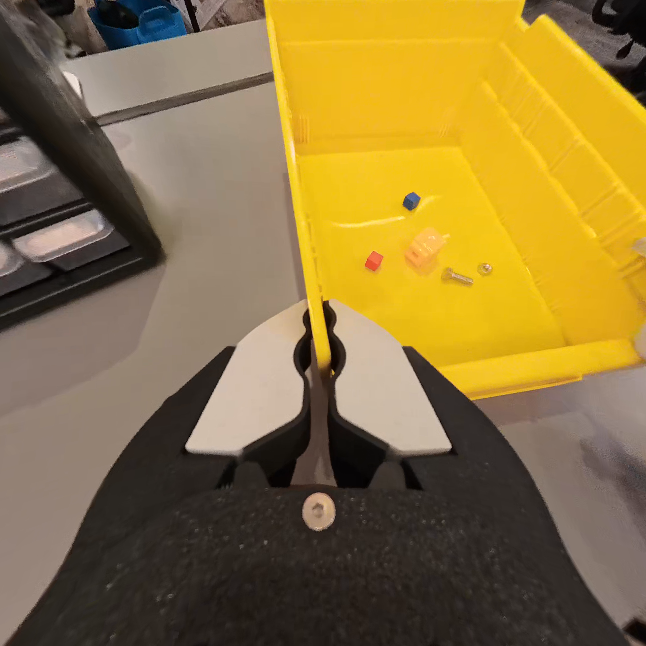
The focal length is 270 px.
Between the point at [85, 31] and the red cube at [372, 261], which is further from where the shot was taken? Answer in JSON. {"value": "point at [85, 31]"}
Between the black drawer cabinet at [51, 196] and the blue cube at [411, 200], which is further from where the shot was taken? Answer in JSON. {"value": "blue cube"}
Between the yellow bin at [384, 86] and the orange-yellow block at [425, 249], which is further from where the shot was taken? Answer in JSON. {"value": "yellow bin"}
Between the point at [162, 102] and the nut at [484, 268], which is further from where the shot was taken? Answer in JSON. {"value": "point at [162, 102]"}
